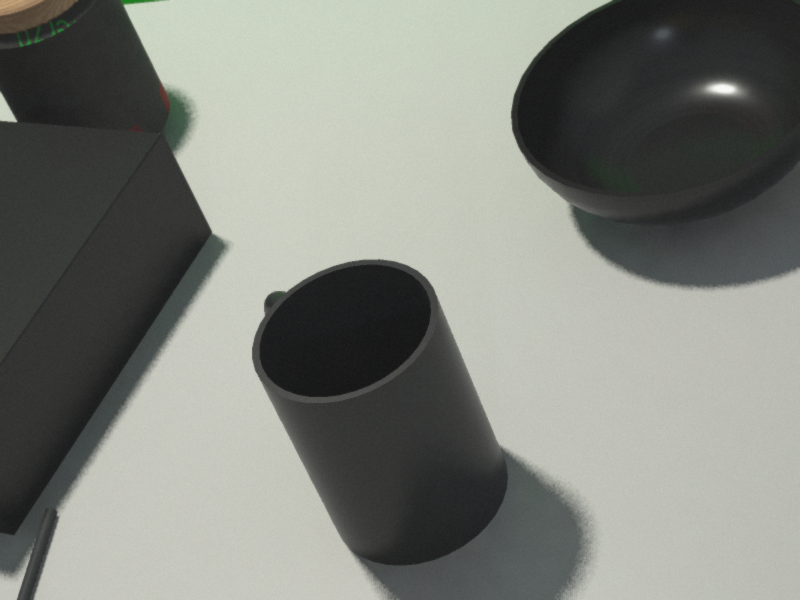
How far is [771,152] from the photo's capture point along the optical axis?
3.020 feet

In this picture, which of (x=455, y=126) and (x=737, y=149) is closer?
(x=737, y=149)

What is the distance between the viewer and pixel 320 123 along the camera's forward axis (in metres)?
1.112

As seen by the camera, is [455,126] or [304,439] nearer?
[304,439]

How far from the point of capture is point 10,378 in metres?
0.954

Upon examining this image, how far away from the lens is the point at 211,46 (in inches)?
46.87

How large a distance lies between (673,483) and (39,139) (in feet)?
1.216

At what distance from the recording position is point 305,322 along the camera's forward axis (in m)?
0.881

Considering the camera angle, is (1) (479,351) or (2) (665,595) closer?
(2) (665,595)

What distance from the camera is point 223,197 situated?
1.094 m

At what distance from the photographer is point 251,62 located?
1.168 m

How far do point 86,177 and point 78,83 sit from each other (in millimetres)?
86

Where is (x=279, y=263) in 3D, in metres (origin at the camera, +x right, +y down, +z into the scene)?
(-0.058, -0.017, 1.044)

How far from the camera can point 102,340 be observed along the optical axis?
3.307ft

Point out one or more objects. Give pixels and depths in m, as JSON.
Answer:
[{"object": "mug", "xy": [393, 435], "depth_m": 0.835}]

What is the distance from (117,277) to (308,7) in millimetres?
244

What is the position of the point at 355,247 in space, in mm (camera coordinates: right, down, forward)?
(-21, -25, 1036)

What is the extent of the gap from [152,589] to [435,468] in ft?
0.480
